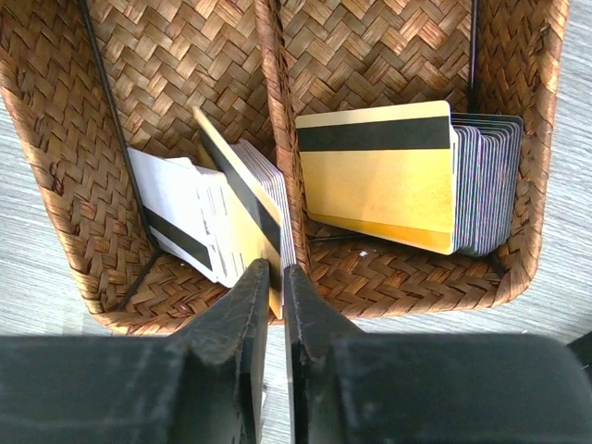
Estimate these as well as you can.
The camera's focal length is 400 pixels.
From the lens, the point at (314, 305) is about 9.9 cm away.
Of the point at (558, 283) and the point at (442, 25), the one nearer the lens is the point at (442, 25).
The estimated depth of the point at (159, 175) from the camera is 19.7 cm.
